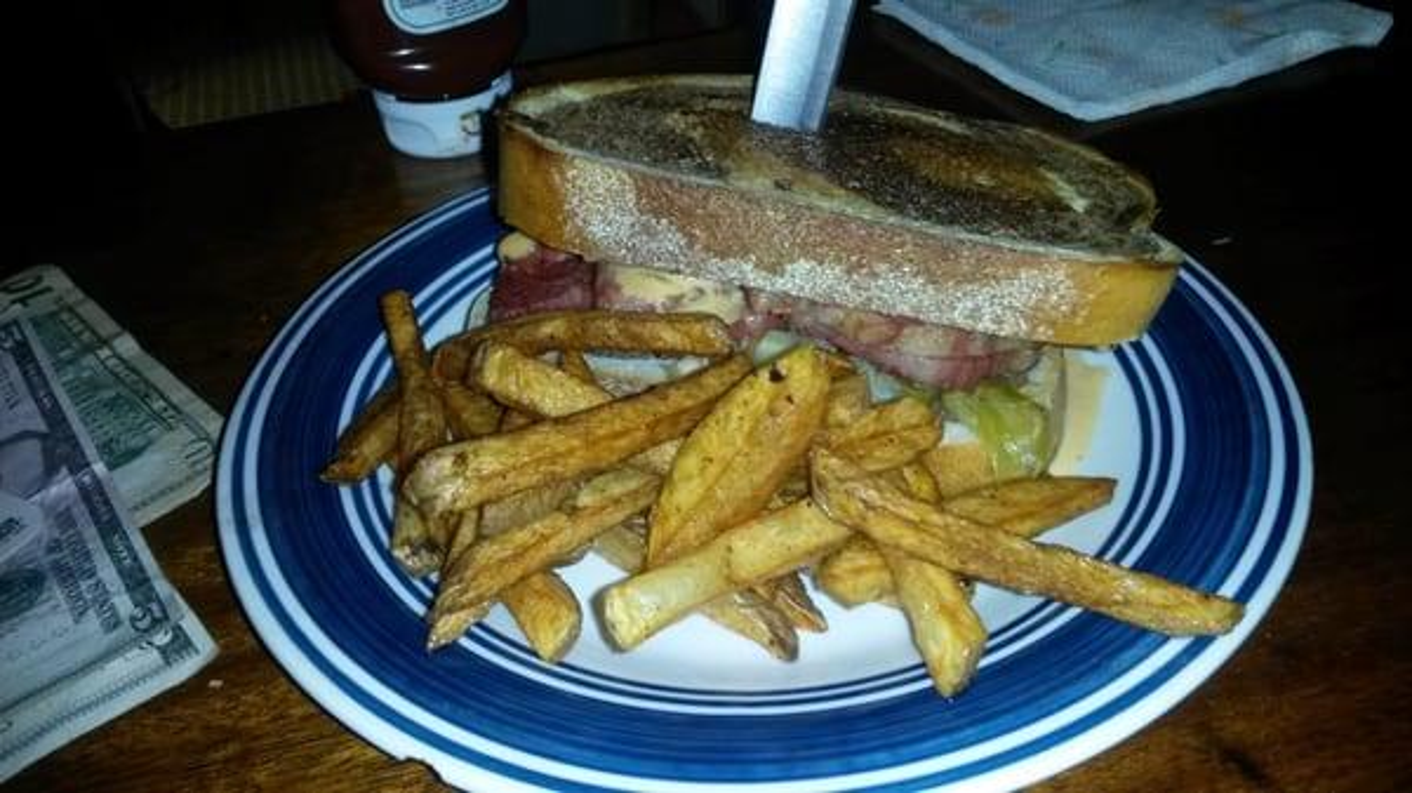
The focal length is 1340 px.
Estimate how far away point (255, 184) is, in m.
0.452
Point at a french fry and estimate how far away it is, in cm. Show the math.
Location: (1010, 554)
Edge pixels: (817, 488), (1227, 629)
Apparent span = √((1227 - 817)² + (629 - 488)²) = 434 px
Real span ≈ 8.4 cm
Distance from the camera = focal length × real span / apparent span = 1340 × 8.4 / 434 = 25.9 cm
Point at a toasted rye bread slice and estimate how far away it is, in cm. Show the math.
Location: (838, 203)
Edge pixels: (504, 147), (1177, 264)
Apparent span = √((1177 - 504)² + (264 - 147)²) = 683 px
Real span ≈ 16.5 cm
Distance from the camera = focal length × real span / apparent span = 1340 × 16.5 / 683 = 32.4 cm
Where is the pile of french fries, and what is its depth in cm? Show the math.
Location: (704, 497)
Edge pixels: (344, 434), (1241, 610)
Apparent span = √((1241 - 344)² + (610 - 434)²) = 914 px
Real span ≈ 18.2 cm
Distance from the camera = focal length × real span / apparent span = 1340 × 18.2 / 914 = 26.7 cm
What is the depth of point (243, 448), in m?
0.311
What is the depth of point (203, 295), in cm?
39.7
